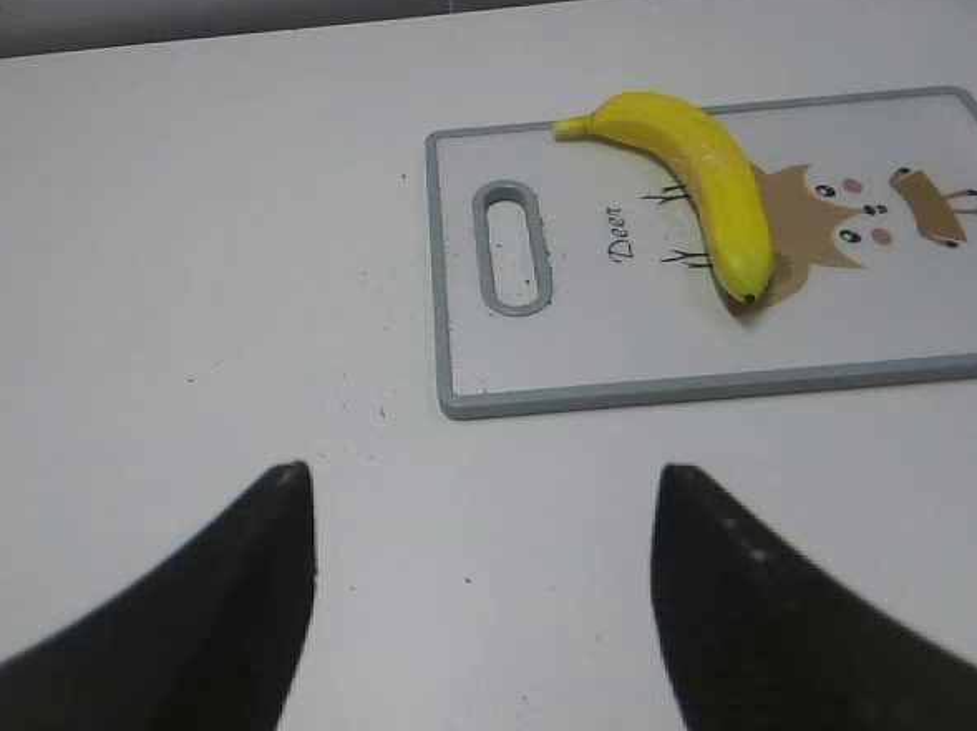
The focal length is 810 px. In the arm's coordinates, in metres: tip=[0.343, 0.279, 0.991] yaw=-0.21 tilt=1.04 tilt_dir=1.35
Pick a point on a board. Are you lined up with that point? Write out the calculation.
Board: at (597, 382)
Going straight down, the gripper lands: below the picture
Error right in the picture ≈ 0.066 m
Error up in the picture ≈ 0.181 m
Picture right, in the arm's axes = (cos(yaw), sin(yaw)) = (cos(-0.21), sin(-0.21)) = (0.978, -0.208)
Picture up, in the arm's axes = (-sin(yaw), cos(yaw)) = (0.208, 0.978)
Move = error right × picture right + error up × picture up = 0.066 × (0.978, -0.208) + 0.181 × (0.208, 0.978) = (0.102, 0.163) m
Goal = tip + move = (0.343, 0.279) + (0.102, 0.163) = (0.445, 0.442) m
Distance to move = √(0.102² + 0.163²) = 0.192 m
Lined up (within 0.02 m)? 0.192 ≥ 0.02, so no
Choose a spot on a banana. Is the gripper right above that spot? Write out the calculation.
Banana: at (695, 181)
Going straight down, the gripper lands: below the picture
Error right in the picture ≈ 0.131 m
Error up in the picture ≈ 0.307 m
Picture right, in the arm's axes = (cos(yaw), sin(yaw)) = (cos(-0.21), sin(-0.21)) = (0.978, -0.208)
Picture up, in the arm's axes = (-sin(yaw), cos(yaw)) = (0.208, 0.978)
Move = error right × picture right + error up × picture up = 0.131 × (0.978, -0.208) + 0.307 × (0.208, 0.978) = (0.192, 0.273) m
Goal = tip + move = (0.343, 0.279) + (0.192, 0.273) = (0.535, 0.552) m
Distance to move = √(0.192² + 0.273²) = 0.334 m
Lined up (within 0.02 m)? 0.334 ≥ 0.02, so no
